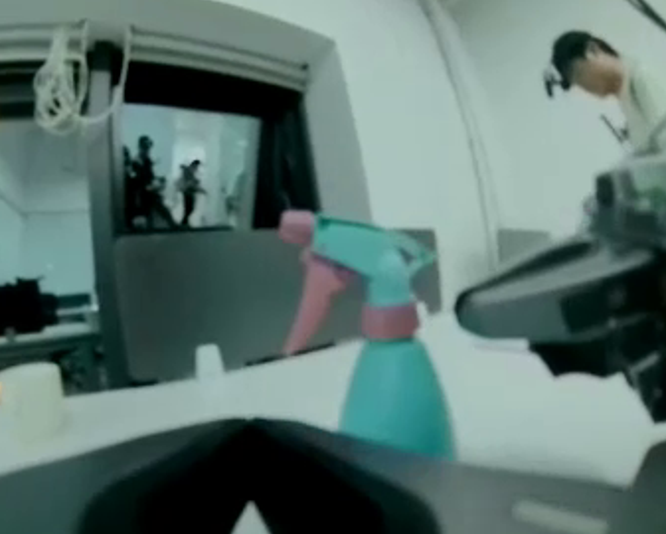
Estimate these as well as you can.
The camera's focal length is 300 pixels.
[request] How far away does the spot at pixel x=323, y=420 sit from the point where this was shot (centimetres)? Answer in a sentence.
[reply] From the lens, the spot at pixel x=323, y=420 is about 32.0 centimeters away.
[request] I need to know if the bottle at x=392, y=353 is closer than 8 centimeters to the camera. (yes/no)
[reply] No
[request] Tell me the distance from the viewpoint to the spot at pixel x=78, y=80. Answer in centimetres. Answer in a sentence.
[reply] In camera coordinates, the spot at pixel x=78, y=80 has a depth of 57.2 centimeters.
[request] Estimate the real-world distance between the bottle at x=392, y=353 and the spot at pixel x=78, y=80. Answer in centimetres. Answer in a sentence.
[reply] In the real scene, the bottle at x=392, y=353 and the spot at pixel x=78, y=80 are separated by 104.0 centimeters, point to point.
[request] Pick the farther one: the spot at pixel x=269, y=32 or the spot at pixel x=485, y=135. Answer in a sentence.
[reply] Of the spot at pixel x=269, y=32 and the spot at pixel x=485, y=135, the more distant from the viewpoint is the spot at pixel x=485, y=135.
